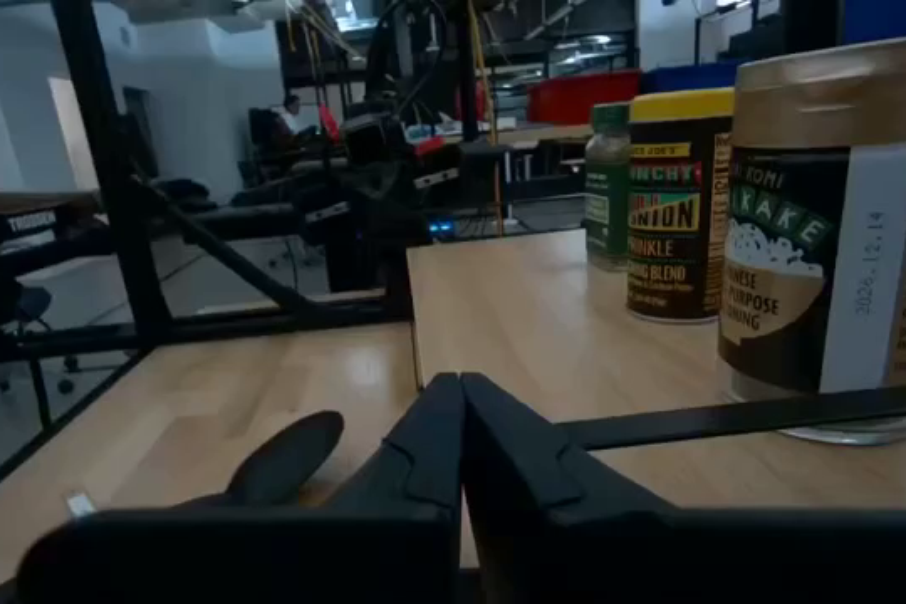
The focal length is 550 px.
Where is the lid located at x=692, y=103 left-right relative to the gripper fingers, and how far, in mm? Number only. Use signs: + is right.
+114
Fingertips: closer than 100 millimeters to the tan-lidded jar located at x=833, y=270?
Nope.
Please tell me how far I should go up or down in the gripper frame to center on the lid located at x=692, y=103. Report lengths in mm. Number only. Count up as positive.
+55
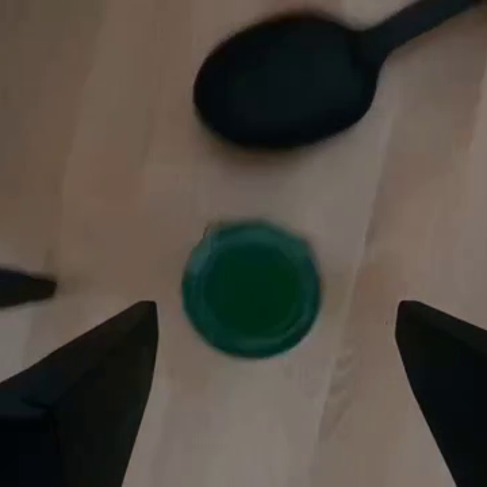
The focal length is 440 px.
Where is the green lid left-right relative to the gripper fingers, and how far, in mm? Number only. Count right as positive.
-6
Fingertips: closer than 200 millimeters to the black spoon?
Yep.
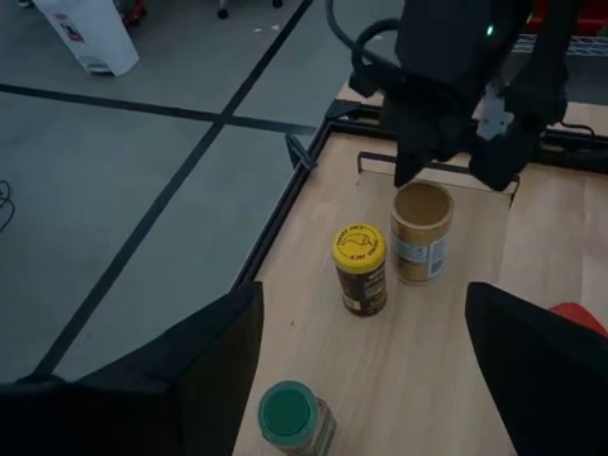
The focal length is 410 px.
Where is the jar located at x=297, y=422 left-right relative to the gripper fingers, and how far, in mm? Number only. Use signs: + is right.
-34
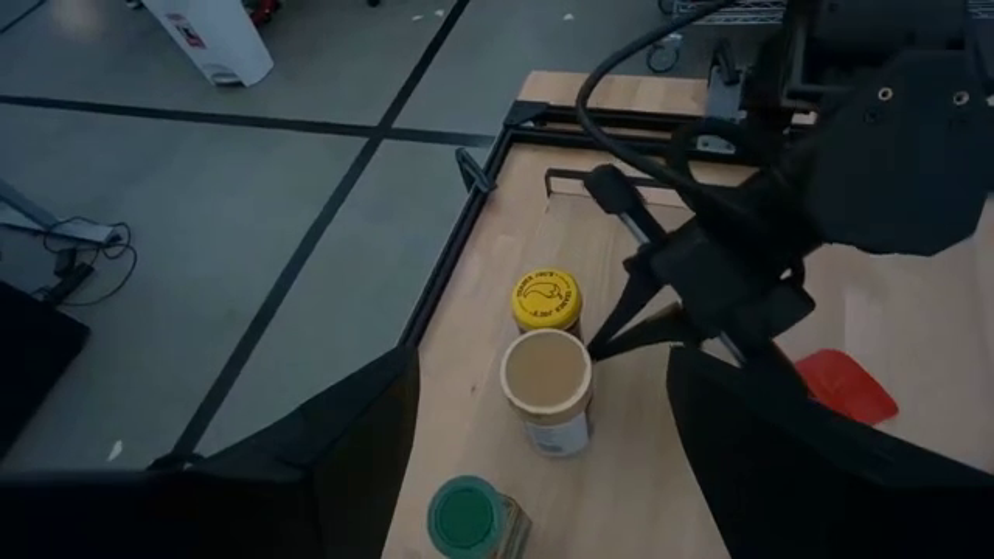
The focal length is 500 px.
Where is the yellow-lidded jar left-right relative to the gripper fingers, and how far, in mm? Number only. Positive means right.
+21
